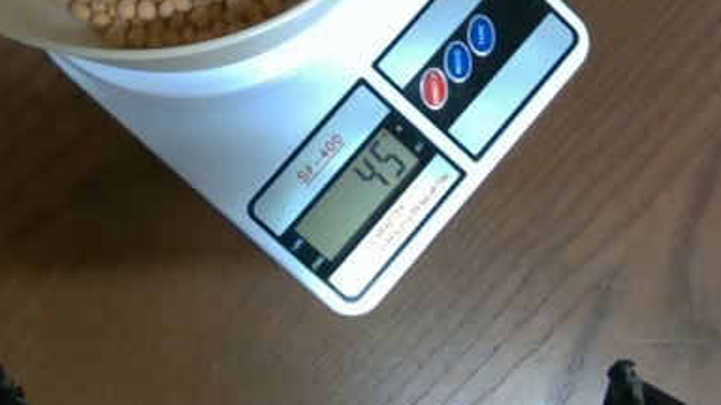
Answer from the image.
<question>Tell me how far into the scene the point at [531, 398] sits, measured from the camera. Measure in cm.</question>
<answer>25.2 cm</answer>
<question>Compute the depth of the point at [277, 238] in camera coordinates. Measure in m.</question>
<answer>0.231 m</answer>
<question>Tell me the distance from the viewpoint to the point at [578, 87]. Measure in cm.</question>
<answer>26.6 cm</answer>
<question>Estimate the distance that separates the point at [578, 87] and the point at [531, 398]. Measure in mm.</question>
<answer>131 mm</answer>
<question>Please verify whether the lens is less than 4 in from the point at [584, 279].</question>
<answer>No</answer>
